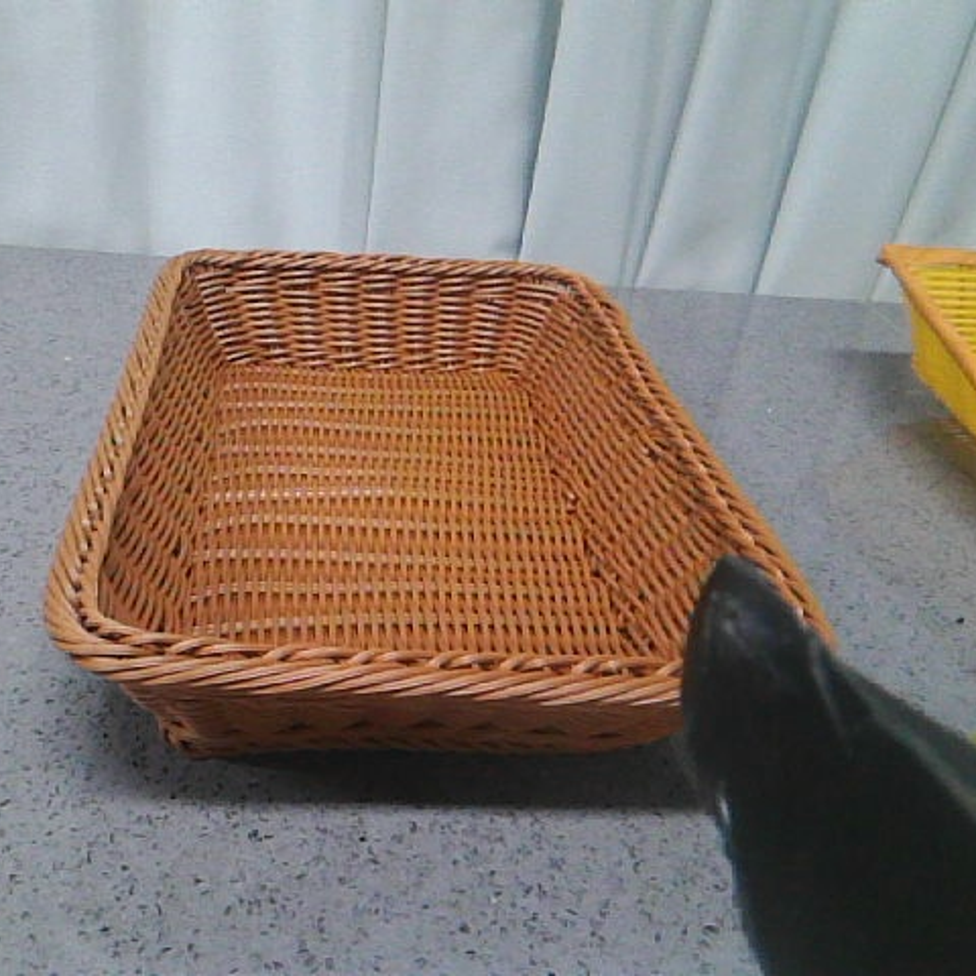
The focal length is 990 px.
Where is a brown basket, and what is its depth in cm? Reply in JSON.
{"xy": [401, 503], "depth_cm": 45.1}
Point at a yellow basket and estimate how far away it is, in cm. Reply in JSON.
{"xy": [956, 289], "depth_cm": 60.1}
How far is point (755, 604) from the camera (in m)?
0.091
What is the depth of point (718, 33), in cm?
66.7
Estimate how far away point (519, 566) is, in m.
0.416
